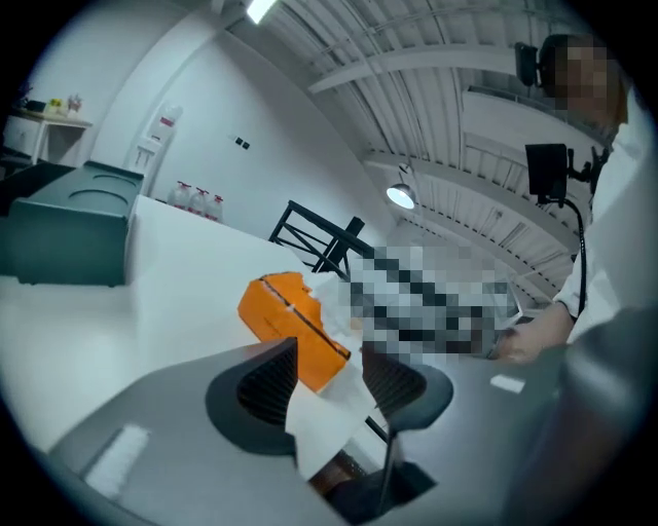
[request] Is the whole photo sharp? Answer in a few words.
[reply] No, parts are blurry and pixelated.
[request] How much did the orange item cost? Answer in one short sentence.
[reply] I can't tell its price from the photo.
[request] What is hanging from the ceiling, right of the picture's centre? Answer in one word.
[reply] Lamp
[request] Estimate how far the spot at pixel (218,299) lies from the box located at (289,320) in the physical scene. Measure in feet. Just the number.
[reply] 0.4
